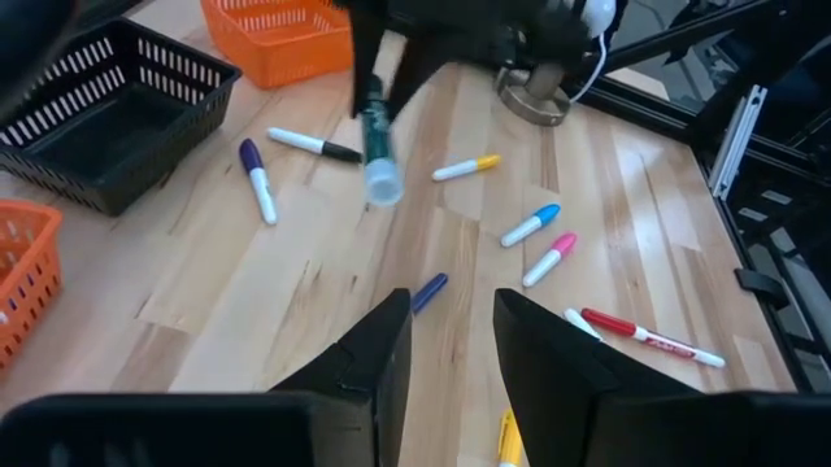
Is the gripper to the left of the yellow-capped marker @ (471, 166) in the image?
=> yes
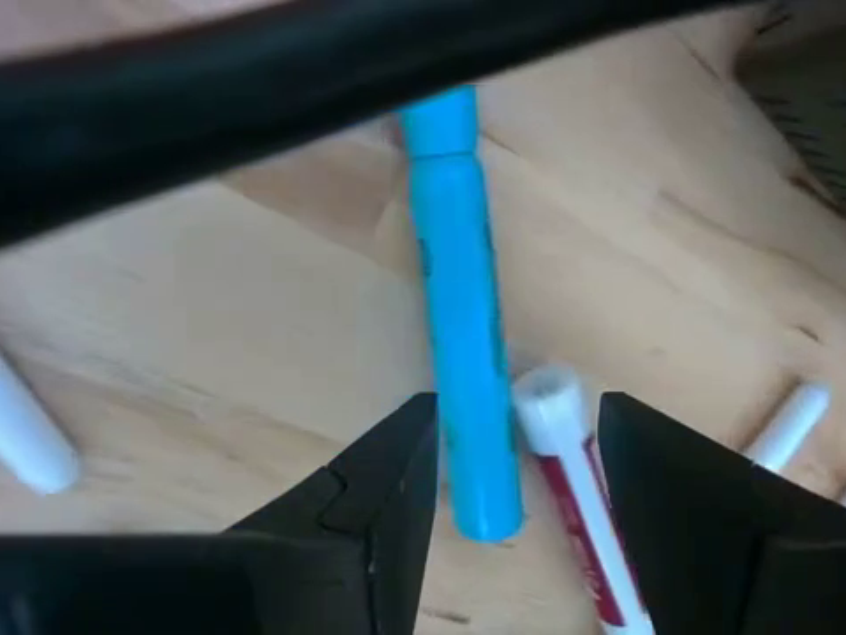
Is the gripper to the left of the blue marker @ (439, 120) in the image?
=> no
